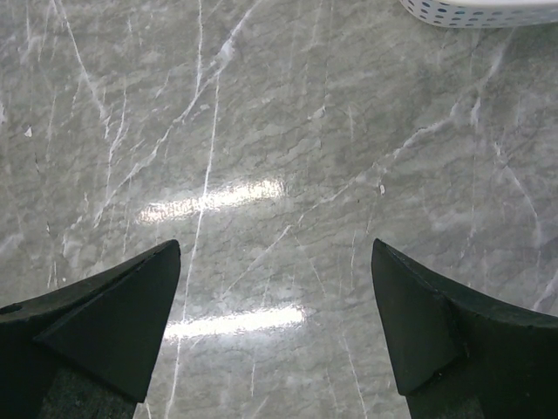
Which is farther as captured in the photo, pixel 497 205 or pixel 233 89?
pixel 233 89

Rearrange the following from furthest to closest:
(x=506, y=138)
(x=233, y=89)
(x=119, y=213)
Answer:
(x=119, y=213) > (x=233, y=89) > (x=506, y=138)

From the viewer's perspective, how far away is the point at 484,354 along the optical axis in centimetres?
6.3

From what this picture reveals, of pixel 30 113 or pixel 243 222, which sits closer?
pixel 243 222

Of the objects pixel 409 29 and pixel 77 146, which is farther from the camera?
pixel 77 146

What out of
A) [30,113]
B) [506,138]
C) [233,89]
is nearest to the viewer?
[506,138]

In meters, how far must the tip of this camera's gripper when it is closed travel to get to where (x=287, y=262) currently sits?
0.15

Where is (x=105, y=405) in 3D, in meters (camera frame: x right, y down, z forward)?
(-0.048, 0.053, 0.091)

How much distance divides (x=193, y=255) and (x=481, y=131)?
10.46 inches

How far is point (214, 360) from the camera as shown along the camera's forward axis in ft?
1.04

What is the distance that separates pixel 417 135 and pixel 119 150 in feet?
0.91

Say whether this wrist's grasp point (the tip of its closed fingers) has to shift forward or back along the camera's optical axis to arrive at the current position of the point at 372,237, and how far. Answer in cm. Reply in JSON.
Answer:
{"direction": "forward", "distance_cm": 13.4}

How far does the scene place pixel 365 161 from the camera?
284mm

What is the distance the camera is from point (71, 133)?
1.138ft

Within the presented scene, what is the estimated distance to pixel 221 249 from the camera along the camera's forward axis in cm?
31.3

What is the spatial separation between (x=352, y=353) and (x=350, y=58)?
0.809 feet

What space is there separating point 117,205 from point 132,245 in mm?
42

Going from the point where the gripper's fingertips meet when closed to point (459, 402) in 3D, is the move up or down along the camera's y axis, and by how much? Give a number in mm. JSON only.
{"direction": "down", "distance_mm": 25}

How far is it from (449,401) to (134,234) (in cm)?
31.4

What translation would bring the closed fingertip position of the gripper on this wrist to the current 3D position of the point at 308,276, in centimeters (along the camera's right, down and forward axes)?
(2.5, 4.0, 14.7)

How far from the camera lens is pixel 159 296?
0.413 feet

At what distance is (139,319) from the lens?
110 mm

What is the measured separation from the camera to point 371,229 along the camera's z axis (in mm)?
283

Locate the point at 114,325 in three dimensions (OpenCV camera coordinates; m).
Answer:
(-0.047, 0.032, 0.094)

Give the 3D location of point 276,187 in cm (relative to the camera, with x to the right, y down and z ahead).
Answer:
(-0.8, -1.8, 30.1)

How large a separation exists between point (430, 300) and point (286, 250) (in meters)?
0.22

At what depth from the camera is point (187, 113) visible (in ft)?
1.04
